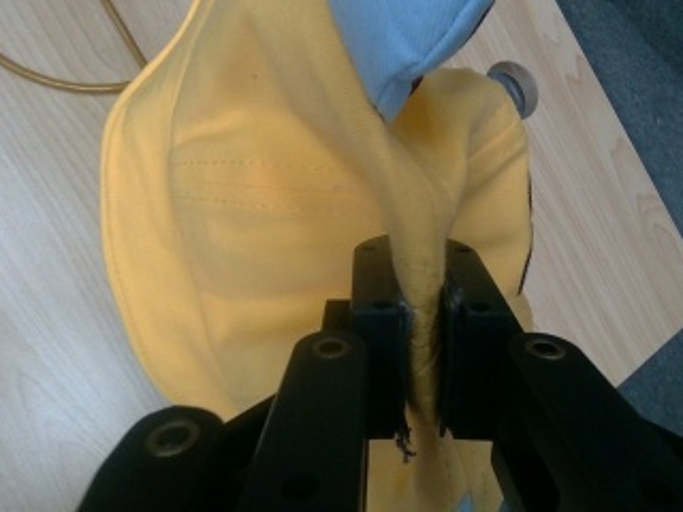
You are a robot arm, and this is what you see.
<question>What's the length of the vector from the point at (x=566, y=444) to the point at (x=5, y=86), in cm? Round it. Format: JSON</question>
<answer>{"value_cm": 34}</answer>
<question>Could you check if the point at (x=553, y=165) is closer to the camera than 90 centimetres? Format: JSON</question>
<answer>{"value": true}</answer>
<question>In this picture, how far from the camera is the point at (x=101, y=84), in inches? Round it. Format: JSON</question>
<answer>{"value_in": 12}</answer>
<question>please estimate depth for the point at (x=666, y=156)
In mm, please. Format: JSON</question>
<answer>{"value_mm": 1187}</answer>
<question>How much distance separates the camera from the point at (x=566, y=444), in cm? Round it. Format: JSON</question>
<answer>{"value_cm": 5}</answer>
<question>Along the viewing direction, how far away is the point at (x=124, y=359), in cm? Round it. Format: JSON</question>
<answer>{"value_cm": 28}</answer>
